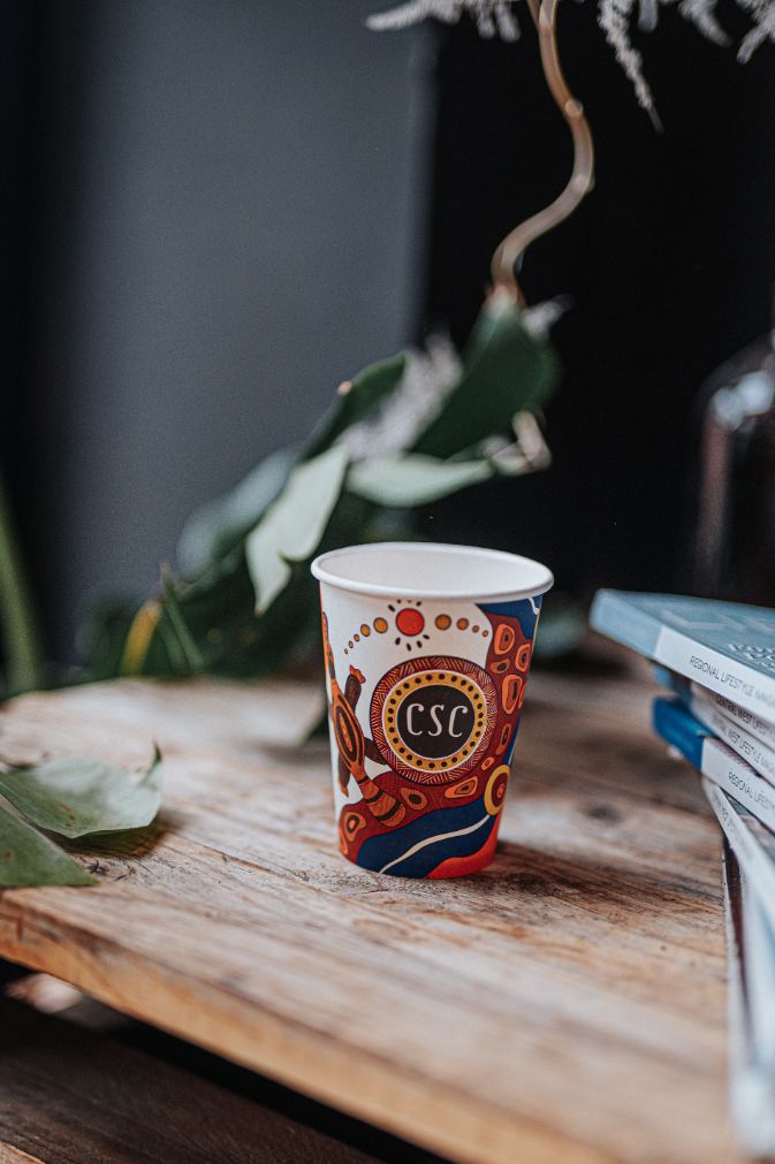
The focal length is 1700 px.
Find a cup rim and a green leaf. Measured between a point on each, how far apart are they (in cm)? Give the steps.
Cup rim: at (426, 591), depth ≈ 58.9 cm
Green leaf: at (294, 524), depth ≈ 66.6 cm
Difference in the image plane ≈ 5.6 cm
Depth difference = 66.6 - 58.9 = 7.7 cm
Total distance = √(difference in the image plane² + depth difference²) = √(5.6² + 7.7²) = 9.5 cm
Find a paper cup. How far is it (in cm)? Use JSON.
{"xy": [424, 699], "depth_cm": 54.6}
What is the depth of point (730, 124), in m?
0.854
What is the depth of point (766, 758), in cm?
56.1
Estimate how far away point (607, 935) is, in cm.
53.1
